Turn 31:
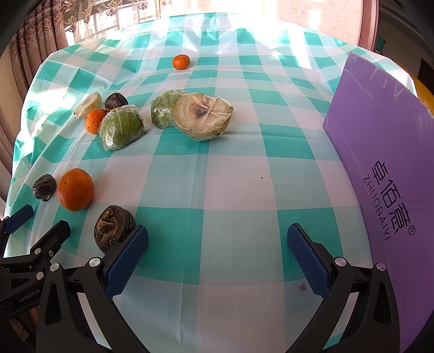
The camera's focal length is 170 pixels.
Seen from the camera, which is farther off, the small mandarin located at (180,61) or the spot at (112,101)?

small mandarin located at (180,61)

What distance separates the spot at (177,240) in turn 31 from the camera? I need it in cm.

11

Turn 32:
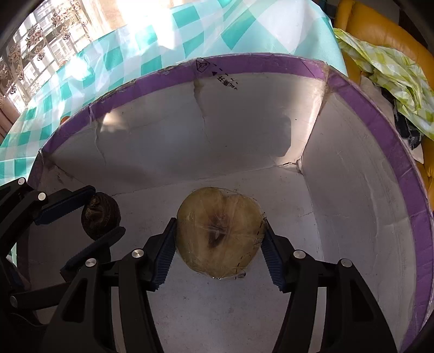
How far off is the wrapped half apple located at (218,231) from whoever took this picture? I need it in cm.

10

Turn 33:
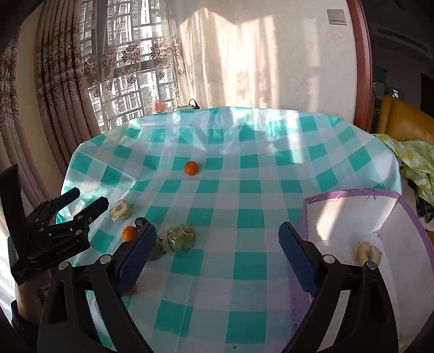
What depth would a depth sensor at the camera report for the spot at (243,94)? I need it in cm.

104

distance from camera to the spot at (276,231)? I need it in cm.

31

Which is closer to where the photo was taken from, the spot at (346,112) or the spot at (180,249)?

spot at (180,249)

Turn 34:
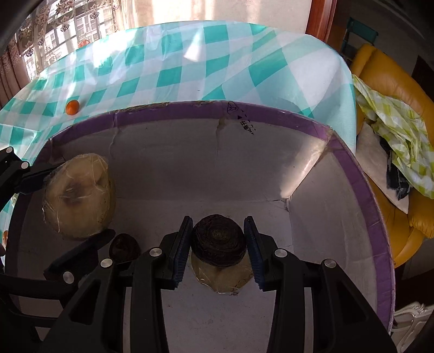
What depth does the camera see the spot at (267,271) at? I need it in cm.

7

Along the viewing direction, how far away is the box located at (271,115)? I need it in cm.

11

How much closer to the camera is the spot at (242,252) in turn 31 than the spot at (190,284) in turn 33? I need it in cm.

13

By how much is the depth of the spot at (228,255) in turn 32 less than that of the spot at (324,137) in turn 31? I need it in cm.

8

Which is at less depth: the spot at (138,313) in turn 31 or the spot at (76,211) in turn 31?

spot at (138,313) in turn 31

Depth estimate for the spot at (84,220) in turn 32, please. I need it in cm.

9

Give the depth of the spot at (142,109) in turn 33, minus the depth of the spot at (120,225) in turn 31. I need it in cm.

118

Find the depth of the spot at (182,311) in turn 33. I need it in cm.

20

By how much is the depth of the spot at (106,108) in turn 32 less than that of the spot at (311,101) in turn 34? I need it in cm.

4

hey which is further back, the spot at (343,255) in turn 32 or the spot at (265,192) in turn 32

spot at (265,192) in turn 32

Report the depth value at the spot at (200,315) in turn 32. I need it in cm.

12

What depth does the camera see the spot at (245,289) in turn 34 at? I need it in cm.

14

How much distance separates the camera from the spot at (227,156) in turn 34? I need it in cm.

14

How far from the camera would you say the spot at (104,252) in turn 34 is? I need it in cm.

15

